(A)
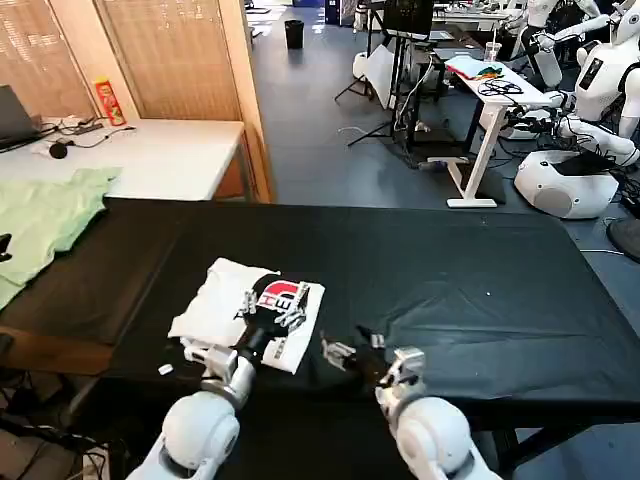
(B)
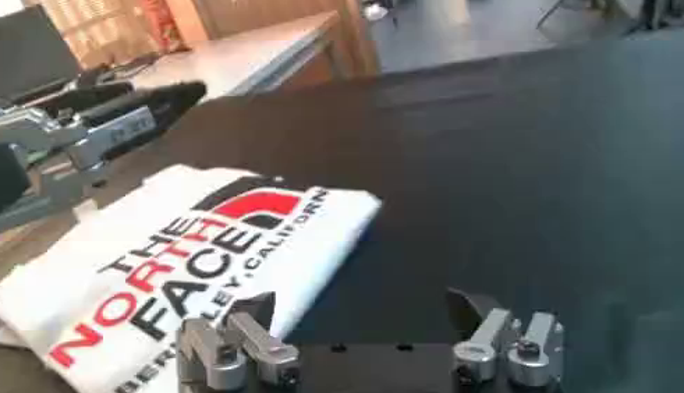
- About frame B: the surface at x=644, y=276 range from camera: 26.1 cm
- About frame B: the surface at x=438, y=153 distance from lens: 45.6 cm
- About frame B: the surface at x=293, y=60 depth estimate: 112.4 cm
